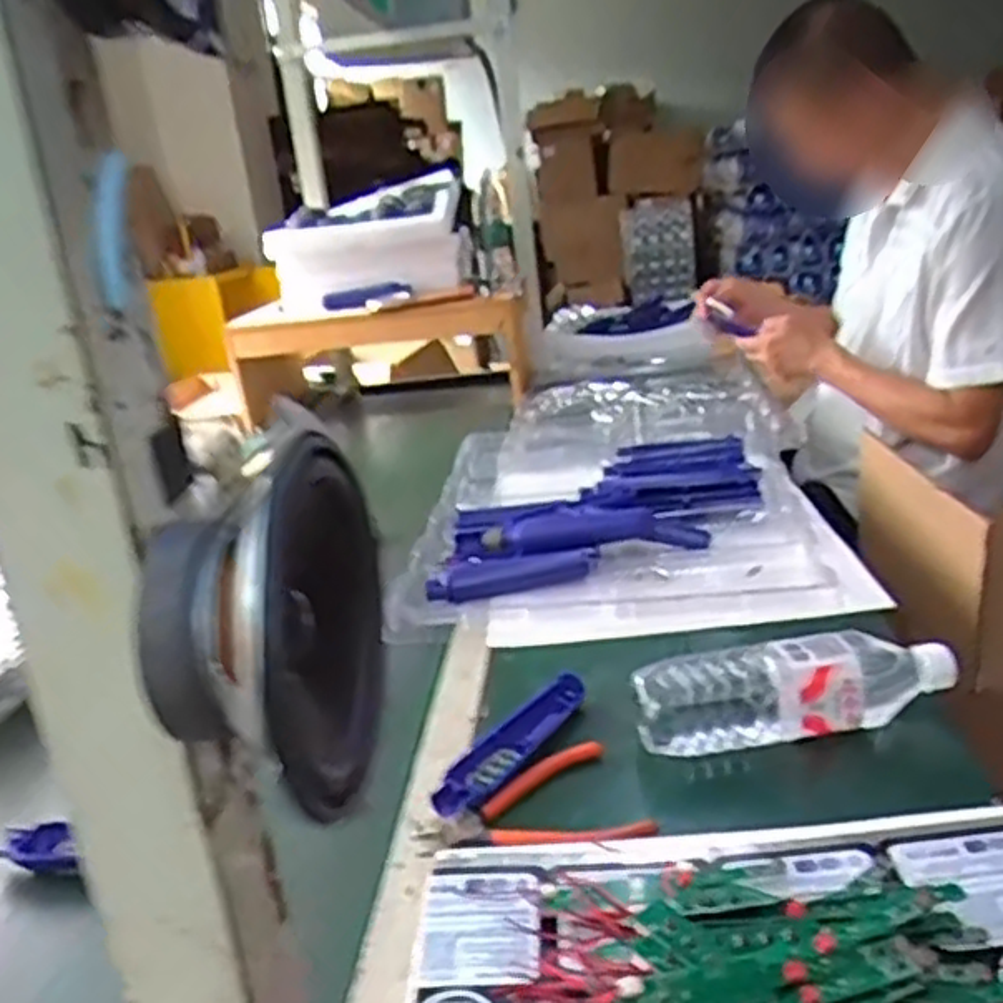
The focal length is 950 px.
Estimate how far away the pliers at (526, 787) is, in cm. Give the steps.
Edges: (411, 839), (654, 821)
Actual size across the view ≈ 16.2 cm
Size in the image = sqrt((654 - 411)^2 + (839 - 821)^2) = 244 px
Distance from the camera = focal length * actual size / size in the image = 950 * 16.2 / 244 = 63.1 cm
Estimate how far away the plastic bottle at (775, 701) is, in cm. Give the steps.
Edges: (638, 715), (957, 663)
Actual size across the view ≈ 23.3 cm
Size in the image = sqrt((957 - 638)^2 + (715 - 663)^2) = 323 px
Distance from the camera = focal length * actual size / size in the image = 950 * 23.3 / 323 = 68.5 cm
